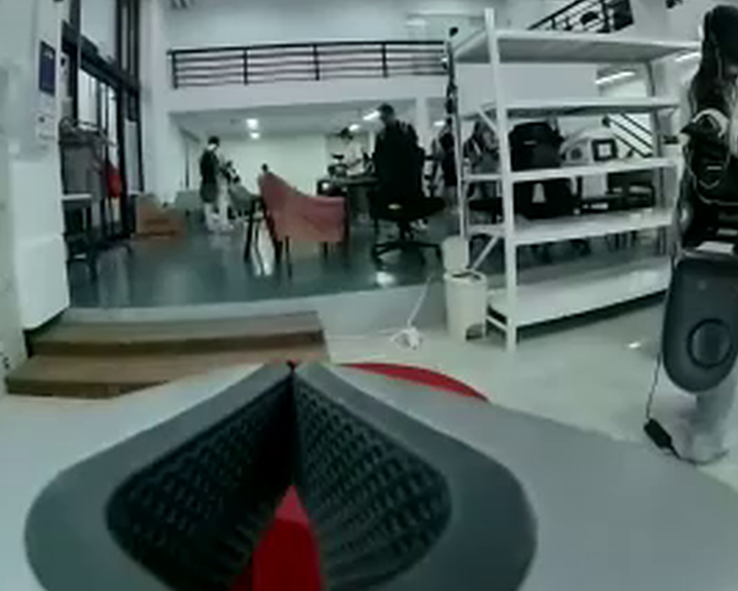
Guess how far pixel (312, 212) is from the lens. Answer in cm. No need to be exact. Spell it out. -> Three hundred thirty centimetres
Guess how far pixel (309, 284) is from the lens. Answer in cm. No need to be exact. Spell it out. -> Three hundred eight centimetres
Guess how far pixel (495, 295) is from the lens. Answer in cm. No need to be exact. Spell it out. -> Two hundred eighty-three centimetres
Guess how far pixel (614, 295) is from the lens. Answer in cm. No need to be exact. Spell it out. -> Two hundred sixty-two centimetres
